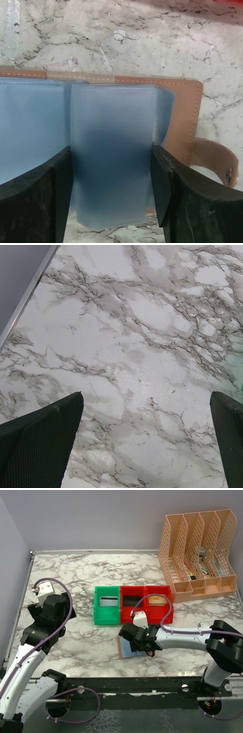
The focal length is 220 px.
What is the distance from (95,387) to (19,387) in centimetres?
11.6

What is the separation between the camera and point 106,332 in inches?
14.30

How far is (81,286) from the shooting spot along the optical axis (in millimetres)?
383

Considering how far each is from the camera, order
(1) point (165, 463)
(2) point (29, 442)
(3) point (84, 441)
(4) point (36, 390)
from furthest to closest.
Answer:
(4) point (36, 390)
(3) point (84, 441)
(1) point (165, 463)
(2) point (29, 442)

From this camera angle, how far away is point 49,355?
1.205ft

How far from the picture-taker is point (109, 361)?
0.354 m

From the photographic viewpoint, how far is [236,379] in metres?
0.324

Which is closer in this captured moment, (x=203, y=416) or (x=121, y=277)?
(x=203, y=416)

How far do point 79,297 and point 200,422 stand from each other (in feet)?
0.923

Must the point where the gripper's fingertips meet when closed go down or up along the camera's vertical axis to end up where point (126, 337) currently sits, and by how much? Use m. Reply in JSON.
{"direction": "up", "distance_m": 0.067}

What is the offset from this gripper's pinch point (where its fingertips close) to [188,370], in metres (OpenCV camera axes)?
(0.088, -0.014, 0.188)

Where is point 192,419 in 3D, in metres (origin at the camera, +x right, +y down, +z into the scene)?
(0.109, 0.081, 0.322)

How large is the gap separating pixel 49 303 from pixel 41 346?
73 millimetres

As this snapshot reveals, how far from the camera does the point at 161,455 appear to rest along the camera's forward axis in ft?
1.045

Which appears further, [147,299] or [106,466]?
[147,299]

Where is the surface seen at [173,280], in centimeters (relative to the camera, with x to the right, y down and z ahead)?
(9.0, -14.7, 36.6)

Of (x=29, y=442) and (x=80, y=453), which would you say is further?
(x=80, y=453)

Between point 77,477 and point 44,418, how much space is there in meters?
0.265

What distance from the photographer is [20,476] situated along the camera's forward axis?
0.282 feet

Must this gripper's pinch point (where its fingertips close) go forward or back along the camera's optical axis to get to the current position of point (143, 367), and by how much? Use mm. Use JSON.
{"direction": "forward", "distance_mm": 198}

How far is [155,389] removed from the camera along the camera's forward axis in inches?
13.28

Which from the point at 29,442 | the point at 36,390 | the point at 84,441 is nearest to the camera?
the point at 29,442

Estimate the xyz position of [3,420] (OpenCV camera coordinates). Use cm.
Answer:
(-17.4, 8.1, 35.7)

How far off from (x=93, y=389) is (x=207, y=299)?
23.9 centimetres

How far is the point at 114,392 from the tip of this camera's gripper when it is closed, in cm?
19.9

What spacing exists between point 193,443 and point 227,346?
164mm

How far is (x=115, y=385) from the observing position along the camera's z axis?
0.346 metres
